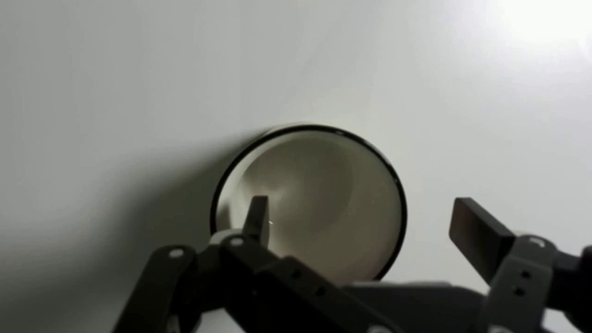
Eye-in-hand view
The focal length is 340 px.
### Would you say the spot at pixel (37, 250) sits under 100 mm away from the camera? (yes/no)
no

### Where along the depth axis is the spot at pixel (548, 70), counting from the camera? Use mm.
Looks like 235 mm.

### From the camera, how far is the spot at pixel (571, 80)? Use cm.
About 23.7 cm.

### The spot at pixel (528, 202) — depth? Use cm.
It's roughly 25.6 cm from the lens.

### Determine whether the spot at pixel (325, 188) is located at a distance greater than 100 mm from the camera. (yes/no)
yes

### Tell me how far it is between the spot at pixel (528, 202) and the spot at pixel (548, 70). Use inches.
roughly 3.8 in

